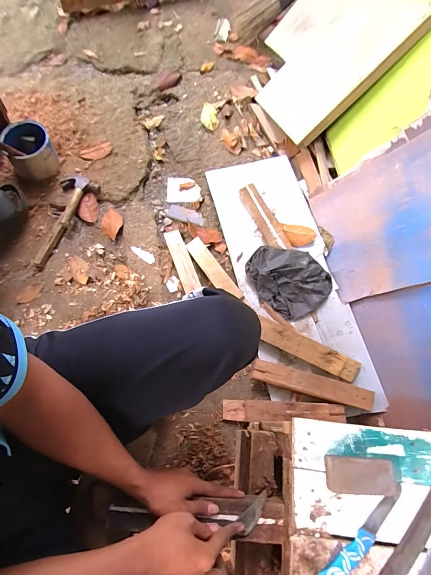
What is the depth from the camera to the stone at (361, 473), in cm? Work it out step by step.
Edge pixels: (325, 474), (395, 477)
Real size parallel to the image plane: about 10.3 cm
Size in pixels = sqrt((395 - 325)^2 + (477 - 474)^2) = 70 px
Focal length: about 290 px
Distance from the camera = focal length * real size / size in pixels = 290 * 10.3 / 70 = 42.7 cm
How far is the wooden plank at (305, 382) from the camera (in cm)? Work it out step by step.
Edge pixels: (253, 368), (373, 402)
Real size parallel to the image plane: about 32.6 cm
Size in pixels = sqrt((373 - 253)^2 + (402 - 368)^2) = 125 px
Distance from the camera = focal length * real size / size in pixels = 290 * 32.6 / 125 = 75.6 cm
